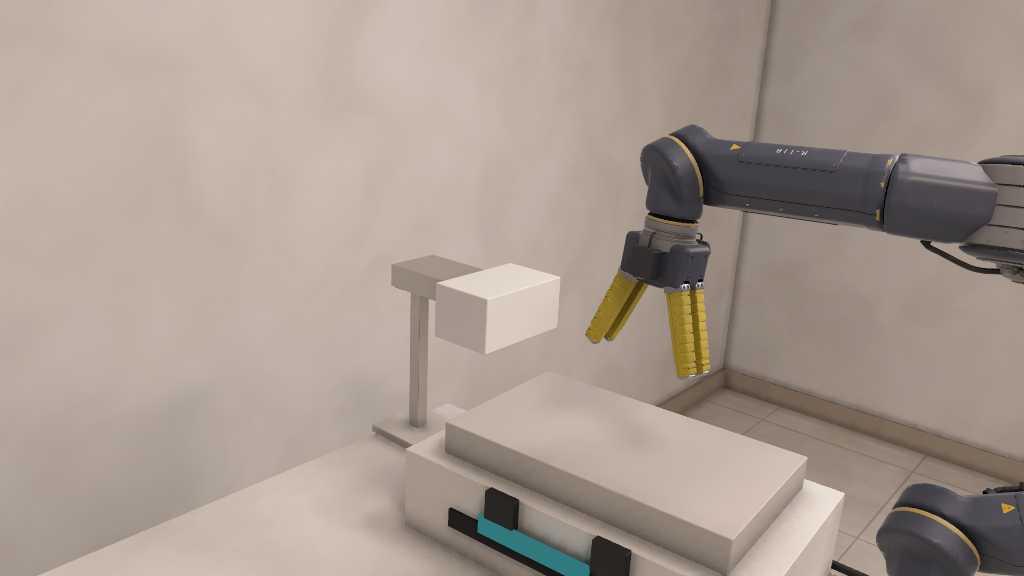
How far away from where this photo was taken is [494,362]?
8.215 feet

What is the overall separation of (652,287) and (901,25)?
51.79 inches

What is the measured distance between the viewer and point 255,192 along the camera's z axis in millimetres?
1746

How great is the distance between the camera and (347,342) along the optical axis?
80.22 inches

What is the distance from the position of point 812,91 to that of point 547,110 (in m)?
1.427

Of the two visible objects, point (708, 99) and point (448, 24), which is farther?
point (708, 99)

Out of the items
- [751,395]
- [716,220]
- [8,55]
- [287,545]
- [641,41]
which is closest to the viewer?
[287,545]

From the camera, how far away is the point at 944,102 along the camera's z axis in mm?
3004

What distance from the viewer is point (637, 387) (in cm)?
323.1

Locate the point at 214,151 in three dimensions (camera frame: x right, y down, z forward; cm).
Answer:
(-59.1, -27.1, 165.4)

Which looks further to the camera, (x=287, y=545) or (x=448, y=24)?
(x=448, y=24)

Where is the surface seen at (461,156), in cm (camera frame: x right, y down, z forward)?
(-13.3, -34.6, 219.1)

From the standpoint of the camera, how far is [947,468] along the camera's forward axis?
317.9cm

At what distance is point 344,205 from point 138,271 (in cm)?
49.8

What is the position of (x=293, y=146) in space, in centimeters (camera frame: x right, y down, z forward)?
(-47.0, -30.4, 179.0)

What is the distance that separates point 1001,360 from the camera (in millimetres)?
3048

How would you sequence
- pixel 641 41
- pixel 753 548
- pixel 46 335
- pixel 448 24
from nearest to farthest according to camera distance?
pixel 753 548 → pixel 46 335 → pixel 448 24 → pixel 641 41

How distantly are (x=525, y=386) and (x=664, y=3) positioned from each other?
1.861 metres

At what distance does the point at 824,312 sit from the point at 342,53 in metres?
2.404

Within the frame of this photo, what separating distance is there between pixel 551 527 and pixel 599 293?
1.825m

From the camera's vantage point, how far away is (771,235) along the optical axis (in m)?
3.533

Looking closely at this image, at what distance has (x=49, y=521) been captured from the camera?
1572 mm

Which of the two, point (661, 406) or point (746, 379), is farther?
point (746, 379)
